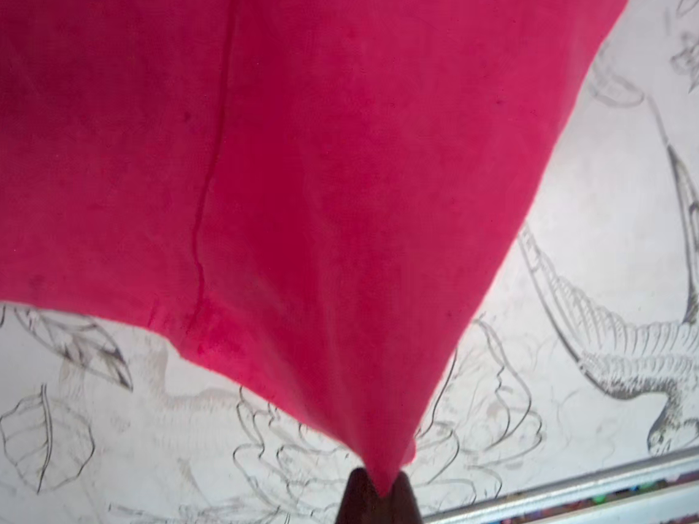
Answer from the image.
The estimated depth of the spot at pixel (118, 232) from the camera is 15 centimeters.
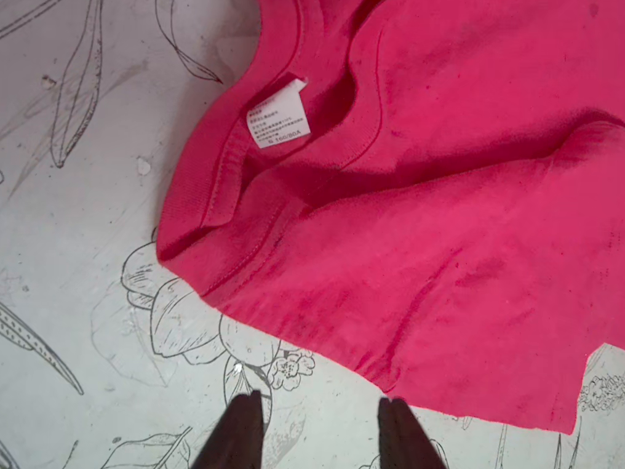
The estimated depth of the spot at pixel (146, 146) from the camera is 17 centimeters.
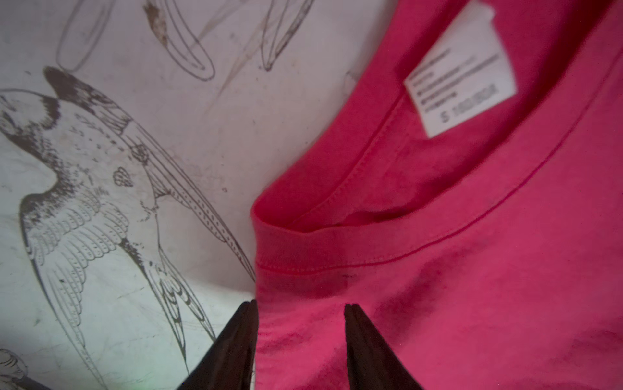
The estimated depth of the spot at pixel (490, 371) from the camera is 11 centimeters.
